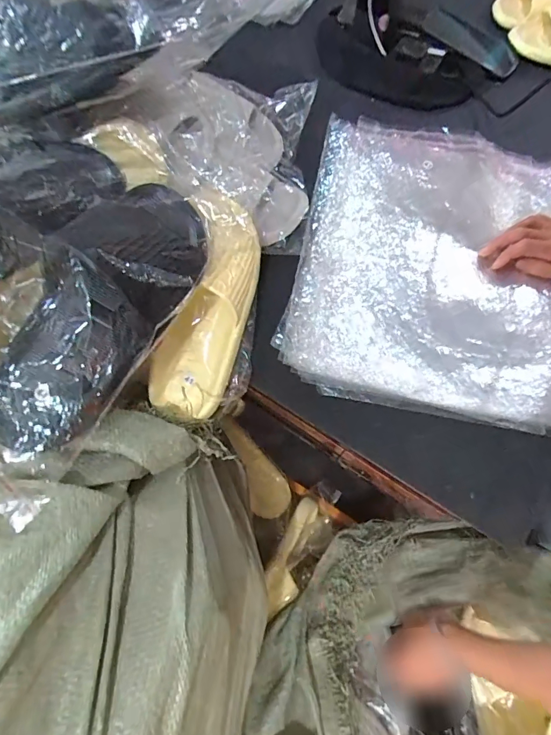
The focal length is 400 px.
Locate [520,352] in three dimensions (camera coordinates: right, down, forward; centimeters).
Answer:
(27.3, -1.6, 45.2)

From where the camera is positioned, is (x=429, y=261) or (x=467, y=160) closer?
(x=429, y=261)

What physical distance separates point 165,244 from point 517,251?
0.424 meters

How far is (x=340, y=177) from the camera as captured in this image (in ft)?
1.780

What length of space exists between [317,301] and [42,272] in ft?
0.901

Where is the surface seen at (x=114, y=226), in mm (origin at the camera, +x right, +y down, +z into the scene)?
(-137, -120, 342)

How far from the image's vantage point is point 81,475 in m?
0.347

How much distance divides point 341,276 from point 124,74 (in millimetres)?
300

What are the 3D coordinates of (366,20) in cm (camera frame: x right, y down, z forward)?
(14.2, -54.3, 64.3)

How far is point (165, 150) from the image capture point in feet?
1.429

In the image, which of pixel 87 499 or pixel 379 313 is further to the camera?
pixel 379 313

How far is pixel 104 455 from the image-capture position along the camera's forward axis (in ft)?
1.207

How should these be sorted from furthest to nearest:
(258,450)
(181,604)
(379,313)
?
(258,450) → (379,313) → (181,604)

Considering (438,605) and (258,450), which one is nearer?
(438,605)

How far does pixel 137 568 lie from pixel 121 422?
0.425 feet

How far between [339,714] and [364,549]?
0.198 metres

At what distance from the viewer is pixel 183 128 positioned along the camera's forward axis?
0.472 m

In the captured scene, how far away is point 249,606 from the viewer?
0.416m

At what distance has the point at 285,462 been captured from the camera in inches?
45.34

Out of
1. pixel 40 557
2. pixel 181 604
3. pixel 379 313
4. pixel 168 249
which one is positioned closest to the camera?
pixel 40 557

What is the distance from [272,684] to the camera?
21.94 inches

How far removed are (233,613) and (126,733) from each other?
0.149 meters

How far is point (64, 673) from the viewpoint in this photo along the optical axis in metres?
0.278
